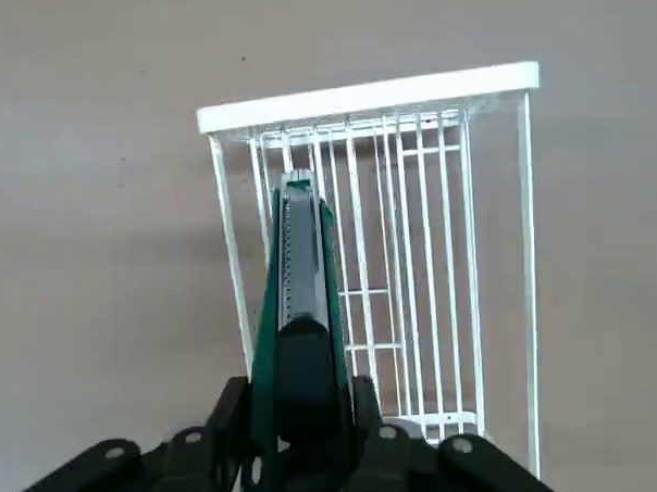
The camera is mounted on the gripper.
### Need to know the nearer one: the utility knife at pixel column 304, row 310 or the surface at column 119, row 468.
It looks like the surface at column 119, row 468 is nearer.

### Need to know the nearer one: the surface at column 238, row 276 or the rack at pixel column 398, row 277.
It looks like the surface at column 238, row 276 is nearer.

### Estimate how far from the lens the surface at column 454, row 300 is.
Estimated at 40.7 cm.

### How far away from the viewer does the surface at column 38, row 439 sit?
It's 46.4 cm away.

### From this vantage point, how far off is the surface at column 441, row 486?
Approximately 9.6 cm.

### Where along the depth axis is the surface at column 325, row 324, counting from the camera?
It's roughly 15.2 cm from the lens.

